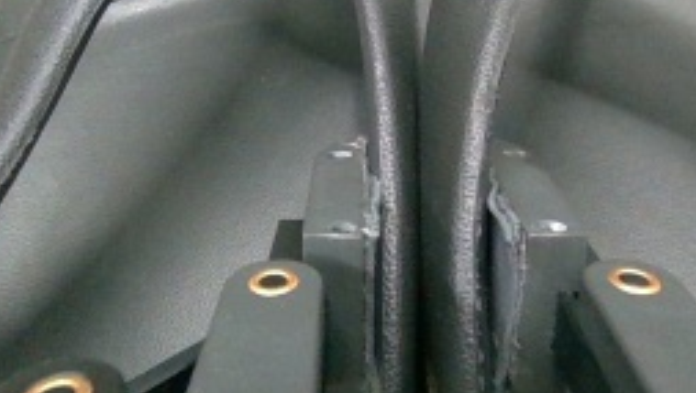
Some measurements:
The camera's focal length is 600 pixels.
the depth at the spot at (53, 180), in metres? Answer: About 0.147 metres.
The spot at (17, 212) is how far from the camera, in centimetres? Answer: It's about 13.9 centimetres away.
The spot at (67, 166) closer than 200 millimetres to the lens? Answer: yes
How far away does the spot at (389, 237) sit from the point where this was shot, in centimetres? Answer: The depth is 8.8 centimetres.
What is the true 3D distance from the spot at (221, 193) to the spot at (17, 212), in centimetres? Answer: Somewhere around 4.6 centimetres.
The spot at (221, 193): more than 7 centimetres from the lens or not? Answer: yes
